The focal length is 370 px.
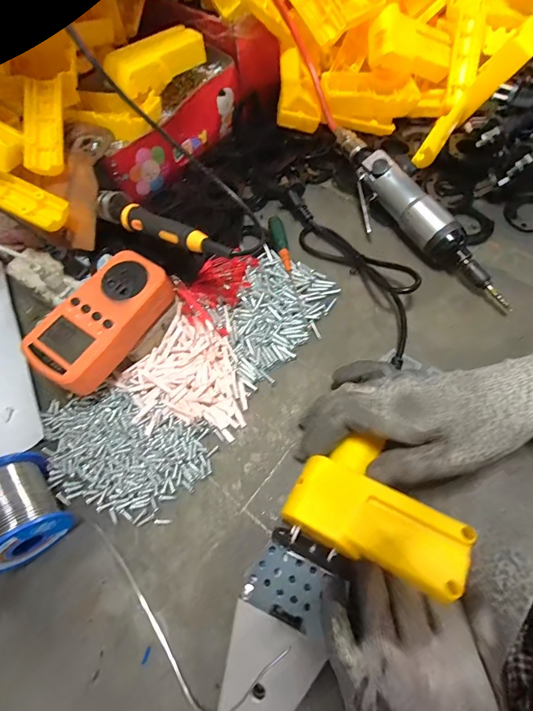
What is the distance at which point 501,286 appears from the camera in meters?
0.369

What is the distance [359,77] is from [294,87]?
94mm

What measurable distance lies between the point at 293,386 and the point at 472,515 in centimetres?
17.5

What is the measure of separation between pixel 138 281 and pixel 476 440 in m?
0.284

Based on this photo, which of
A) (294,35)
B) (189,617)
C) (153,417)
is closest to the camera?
(189,617)

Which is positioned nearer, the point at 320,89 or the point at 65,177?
the point at 65,177

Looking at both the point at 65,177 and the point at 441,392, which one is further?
the point at 65,177

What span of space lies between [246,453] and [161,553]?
10.1cm

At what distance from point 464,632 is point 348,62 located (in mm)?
591

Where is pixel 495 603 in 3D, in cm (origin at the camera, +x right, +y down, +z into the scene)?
(16.0, 17.3, 25.2)

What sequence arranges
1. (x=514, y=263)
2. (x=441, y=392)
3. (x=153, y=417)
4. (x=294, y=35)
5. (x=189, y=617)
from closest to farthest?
(x=441, y=392) < (x=189, y=617) < (x=153, y=417) < (x=514, y=263) < (x=294, y=35)

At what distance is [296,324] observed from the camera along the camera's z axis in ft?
1.184

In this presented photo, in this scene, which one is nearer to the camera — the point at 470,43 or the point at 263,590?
the point at 263,590

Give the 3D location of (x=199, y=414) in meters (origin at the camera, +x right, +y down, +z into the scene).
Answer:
(-0.060, 0.052, 0.324)

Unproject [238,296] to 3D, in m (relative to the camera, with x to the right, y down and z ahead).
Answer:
(-0.029, -0.058, 0.369)

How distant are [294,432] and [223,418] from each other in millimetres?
64

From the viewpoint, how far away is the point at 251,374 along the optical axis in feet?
1.125

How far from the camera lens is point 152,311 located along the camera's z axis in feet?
1.081

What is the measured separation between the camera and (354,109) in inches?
17.37

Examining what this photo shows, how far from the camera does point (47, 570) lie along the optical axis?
0.951ft

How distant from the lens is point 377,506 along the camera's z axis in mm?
237

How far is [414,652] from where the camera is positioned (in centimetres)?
20.3

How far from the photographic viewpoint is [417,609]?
219mm
